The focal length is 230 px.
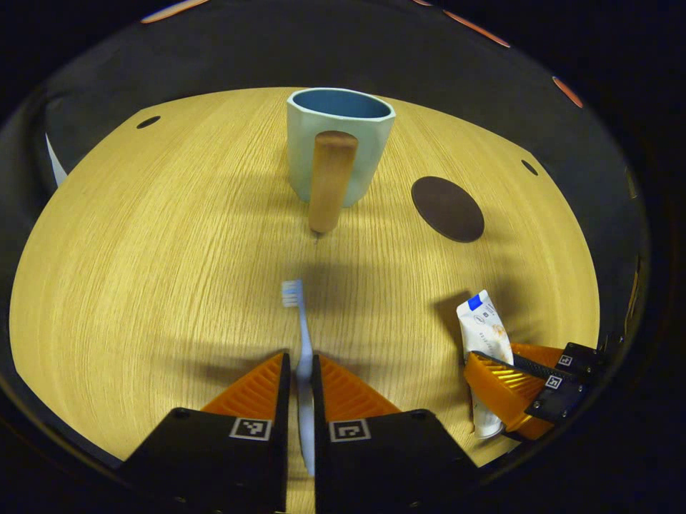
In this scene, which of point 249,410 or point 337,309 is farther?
point 337,309

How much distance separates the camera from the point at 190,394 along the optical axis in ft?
0.365

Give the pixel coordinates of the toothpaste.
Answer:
(481,335)

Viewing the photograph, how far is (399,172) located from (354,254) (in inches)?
5.56

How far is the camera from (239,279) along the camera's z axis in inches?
6.32

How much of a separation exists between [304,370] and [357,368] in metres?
0.039

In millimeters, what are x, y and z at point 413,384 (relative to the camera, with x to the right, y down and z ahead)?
(61, 112, 149)

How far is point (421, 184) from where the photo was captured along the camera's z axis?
24.8cm

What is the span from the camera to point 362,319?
6.54 inches

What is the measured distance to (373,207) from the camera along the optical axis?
0.217 metres

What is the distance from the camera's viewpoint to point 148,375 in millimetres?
107

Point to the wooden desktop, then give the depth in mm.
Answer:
(131, 271), 140 mm

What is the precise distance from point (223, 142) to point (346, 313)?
10.65 inches

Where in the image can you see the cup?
(339, 143)

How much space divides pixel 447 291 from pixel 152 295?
0.844 ft

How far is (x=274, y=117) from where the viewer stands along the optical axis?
0.878 ft

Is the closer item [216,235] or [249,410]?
[249,410]

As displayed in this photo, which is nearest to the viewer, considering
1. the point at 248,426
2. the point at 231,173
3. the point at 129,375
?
the point at 248,426

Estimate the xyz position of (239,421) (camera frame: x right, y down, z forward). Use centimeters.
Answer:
(-3.6, 7.3, 5.9)

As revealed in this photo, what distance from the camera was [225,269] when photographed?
0.530ft
